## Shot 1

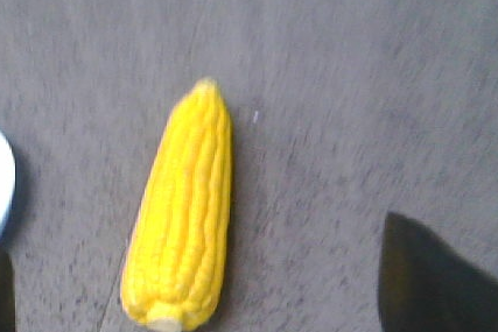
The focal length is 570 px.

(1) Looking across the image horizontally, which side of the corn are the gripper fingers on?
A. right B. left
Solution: A
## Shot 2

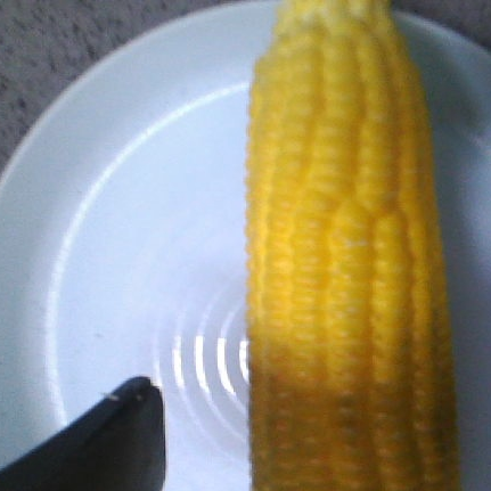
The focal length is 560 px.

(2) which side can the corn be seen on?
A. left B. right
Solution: B
